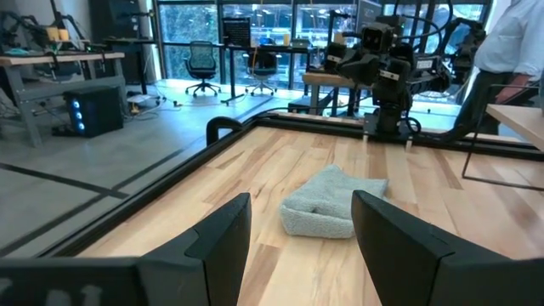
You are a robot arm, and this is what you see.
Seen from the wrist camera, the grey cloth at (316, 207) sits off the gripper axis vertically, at 14 cm down.
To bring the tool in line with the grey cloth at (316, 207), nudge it right.
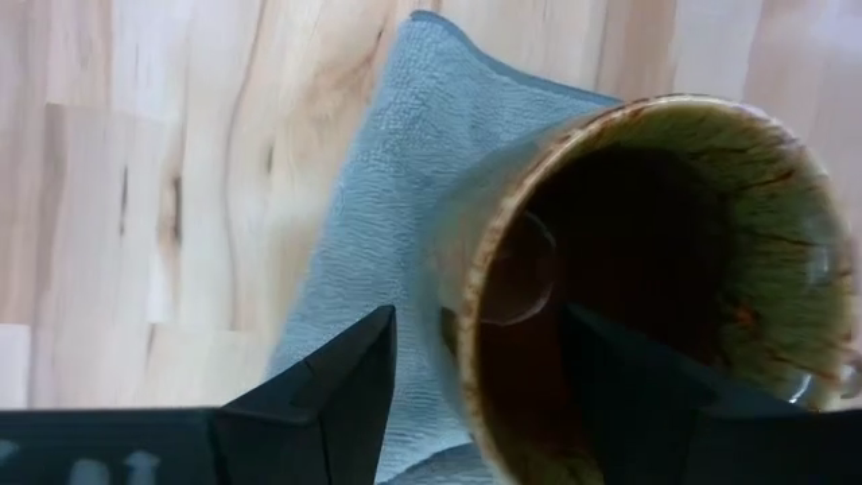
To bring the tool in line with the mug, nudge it right.
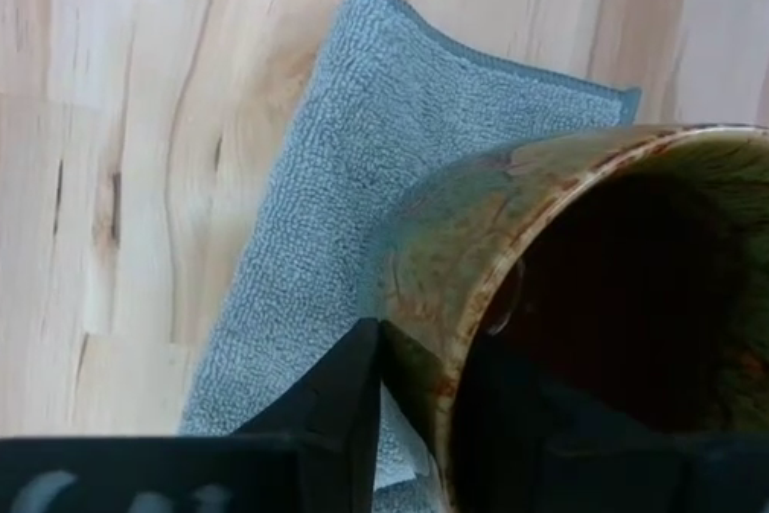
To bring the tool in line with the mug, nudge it right.
